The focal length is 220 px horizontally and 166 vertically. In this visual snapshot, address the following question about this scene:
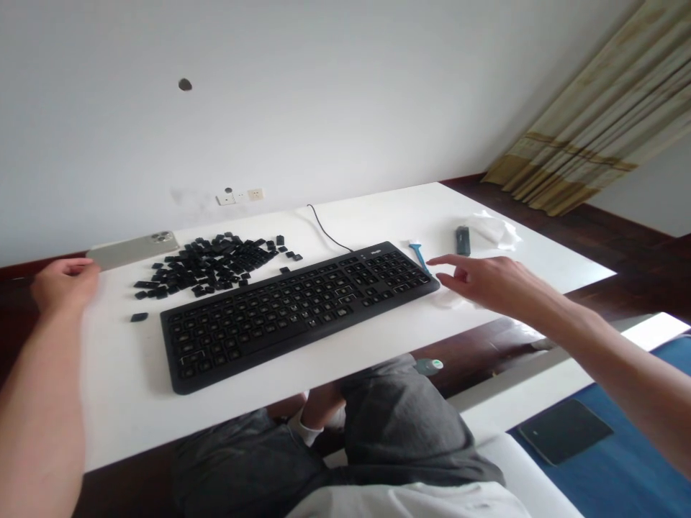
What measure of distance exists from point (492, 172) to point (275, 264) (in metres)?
2.355

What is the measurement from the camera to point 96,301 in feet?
0.958

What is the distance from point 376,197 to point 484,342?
3.264 feet

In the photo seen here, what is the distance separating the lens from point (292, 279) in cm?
37.0

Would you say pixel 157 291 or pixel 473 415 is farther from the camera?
pixel 473 415

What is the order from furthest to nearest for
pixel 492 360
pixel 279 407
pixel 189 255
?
1. pixel 492 360
2. pixel 279 407
3. pixel 189 255

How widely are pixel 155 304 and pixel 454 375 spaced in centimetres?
113.6

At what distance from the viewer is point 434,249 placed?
0.483 metres

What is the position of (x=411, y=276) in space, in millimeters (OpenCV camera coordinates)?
(107, 41, 413)

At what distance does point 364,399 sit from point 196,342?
348 mm

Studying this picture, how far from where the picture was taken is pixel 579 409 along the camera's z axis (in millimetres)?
598

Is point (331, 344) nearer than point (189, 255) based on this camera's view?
Yes

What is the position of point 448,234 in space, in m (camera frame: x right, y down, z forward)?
(0.211, -0.069, 0.528)

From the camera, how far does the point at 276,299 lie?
0.337m

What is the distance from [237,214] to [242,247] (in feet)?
3.116

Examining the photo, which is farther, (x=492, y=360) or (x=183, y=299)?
(x=492, y=360)

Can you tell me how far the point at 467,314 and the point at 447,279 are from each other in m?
0.085

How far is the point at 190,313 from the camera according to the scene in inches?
11.60

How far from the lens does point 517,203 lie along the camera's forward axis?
2109 millimetres

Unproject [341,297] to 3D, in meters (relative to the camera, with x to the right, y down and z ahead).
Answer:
(-0.010, 0.081, 0.362)

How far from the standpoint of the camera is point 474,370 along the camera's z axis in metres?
1.025

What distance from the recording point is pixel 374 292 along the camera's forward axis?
0.377 meters

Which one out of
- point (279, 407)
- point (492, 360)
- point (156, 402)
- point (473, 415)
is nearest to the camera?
point (156, 402)
